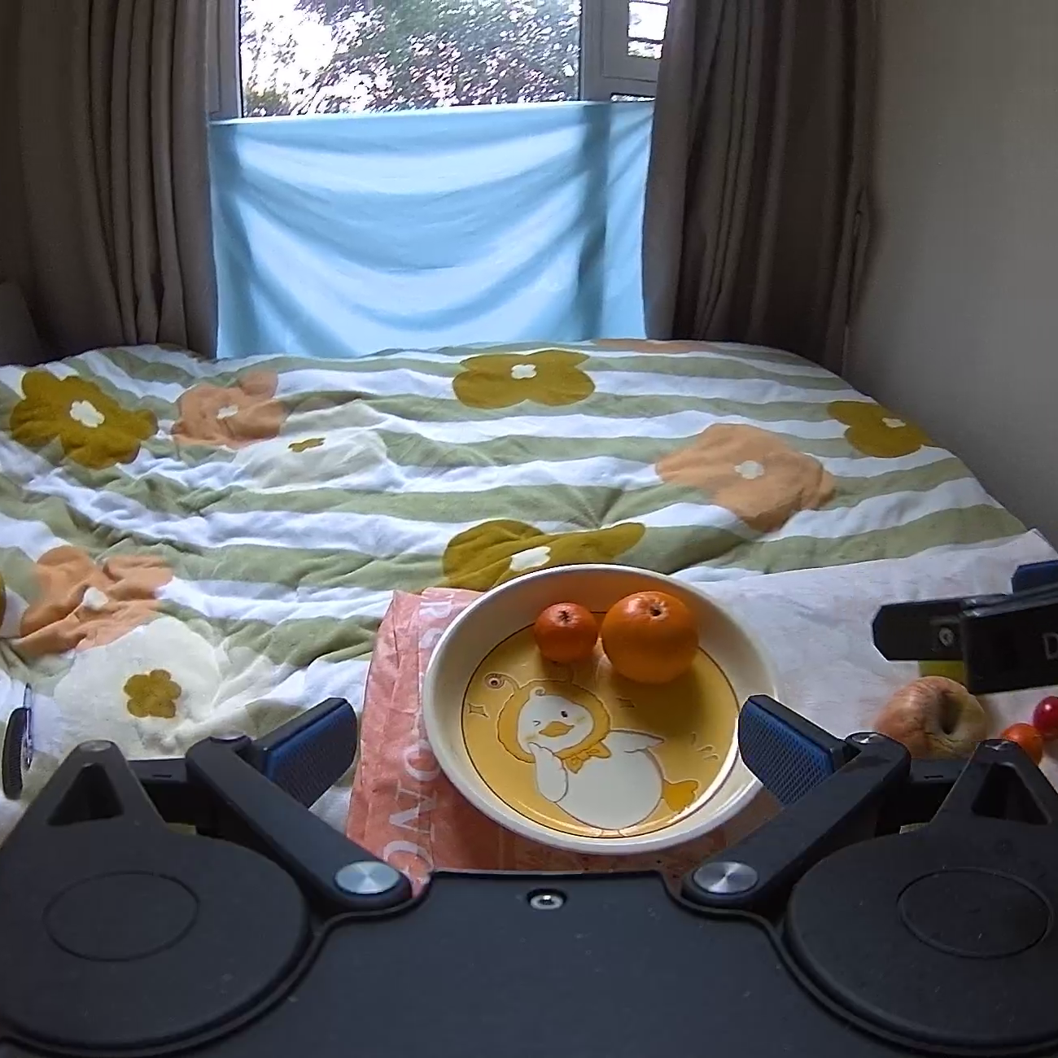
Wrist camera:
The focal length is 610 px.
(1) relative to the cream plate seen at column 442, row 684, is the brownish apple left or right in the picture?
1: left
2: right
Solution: 2: right
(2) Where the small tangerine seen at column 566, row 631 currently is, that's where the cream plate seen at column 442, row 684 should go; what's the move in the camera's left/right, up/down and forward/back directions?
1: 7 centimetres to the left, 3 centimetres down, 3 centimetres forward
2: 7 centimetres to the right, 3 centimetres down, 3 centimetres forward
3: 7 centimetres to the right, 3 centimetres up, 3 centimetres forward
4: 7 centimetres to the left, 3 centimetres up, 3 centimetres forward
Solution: 3: 7 centimetres to the right, 3 centimetres up, 3 centimetres forward
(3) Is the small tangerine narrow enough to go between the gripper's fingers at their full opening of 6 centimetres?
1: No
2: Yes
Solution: 2: Yes
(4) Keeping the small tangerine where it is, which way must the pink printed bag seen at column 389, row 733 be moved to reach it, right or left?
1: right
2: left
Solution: 1: right
